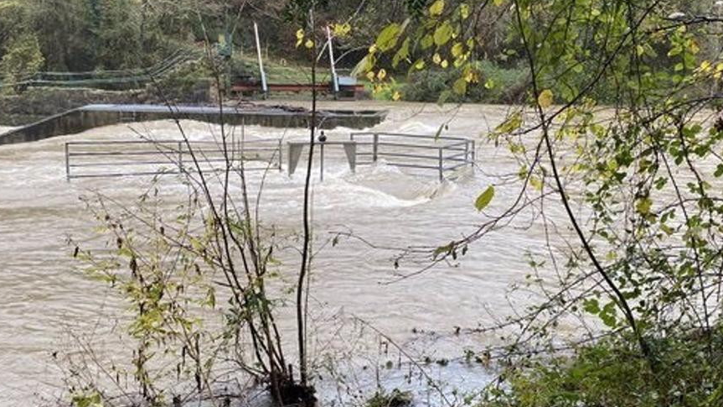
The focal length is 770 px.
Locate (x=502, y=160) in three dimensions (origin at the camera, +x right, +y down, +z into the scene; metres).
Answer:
(3.19, -0.97, 17.48)

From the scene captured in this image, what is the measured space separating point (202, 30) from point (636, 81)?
232 cm

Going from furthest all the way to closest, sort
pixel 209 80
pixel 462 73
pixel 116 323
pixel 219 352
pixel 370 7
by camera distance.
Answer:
pixel 209 80 > pixel 116 323 > pixel 219 352 > pixel 370 7 > pixel 462 73

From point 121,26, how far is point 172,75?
4686 millimetres

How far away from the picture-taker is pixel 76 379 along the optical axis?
5.67 meters

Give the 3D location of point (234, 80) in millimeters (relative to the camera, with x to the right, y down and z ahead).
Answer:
(-4796, -4673, 29388)

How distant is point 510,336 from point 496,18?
363cm

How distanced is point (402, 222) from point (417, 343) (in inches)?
218

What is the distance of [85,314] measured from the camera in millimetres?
7774

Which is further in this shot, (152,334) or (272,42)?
(272,42)

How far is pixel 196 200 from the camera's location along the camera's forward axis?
194 inches

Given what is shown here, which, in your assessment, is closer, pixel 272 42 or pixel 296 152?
pixel 296 152

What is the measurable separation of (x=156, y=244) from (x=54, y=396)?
63.6 inches

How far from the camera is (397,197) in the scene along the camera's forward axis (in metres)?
14.4

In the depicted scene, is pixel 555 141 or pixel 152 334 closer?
pixel 555 141

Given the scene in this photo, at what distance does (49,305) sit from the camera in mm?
8069

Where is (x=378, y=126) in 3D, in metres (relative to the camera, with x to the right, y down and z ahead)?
(0.53, -2.41, 24.14)

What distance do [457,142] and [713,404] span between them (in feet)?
53.6

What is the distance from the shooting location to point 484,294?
311 inches

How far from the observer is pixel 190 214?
4776mm

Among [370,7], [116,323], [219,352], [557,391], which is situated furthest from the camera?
[116,323]

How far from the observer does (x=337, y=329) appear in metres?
6.82

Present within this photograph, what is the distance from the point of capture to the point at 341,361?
5.80 metres
